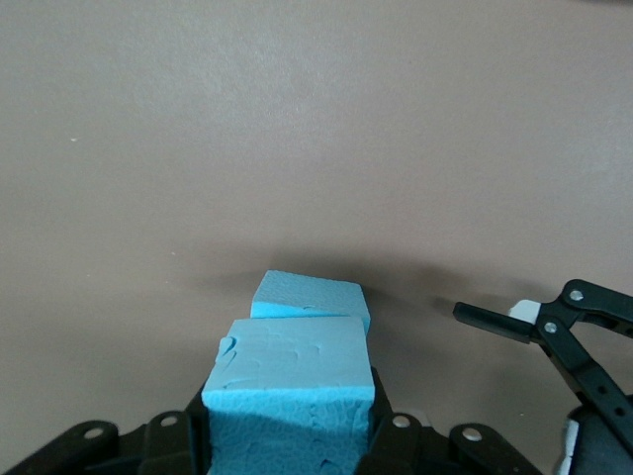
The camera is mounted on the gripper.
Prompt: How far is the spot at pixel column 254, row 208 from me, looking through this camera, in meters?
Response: 0.233 meters.

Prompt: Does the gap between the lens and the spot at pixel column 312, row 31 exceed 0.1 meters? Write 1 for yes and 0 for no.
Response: 1

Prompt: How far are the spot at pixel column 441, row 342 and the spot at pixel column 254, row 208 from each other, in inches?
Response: 5.8 inches.

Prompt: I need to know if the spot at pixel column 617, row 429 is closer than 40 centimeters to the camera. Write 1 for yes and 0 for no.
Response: 1

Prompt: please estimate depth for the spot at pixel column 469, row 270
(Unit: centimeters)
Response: 24.2 centimeters.

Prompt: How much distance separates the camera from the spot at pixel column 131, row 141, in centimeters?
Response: 22.4 centimeters.

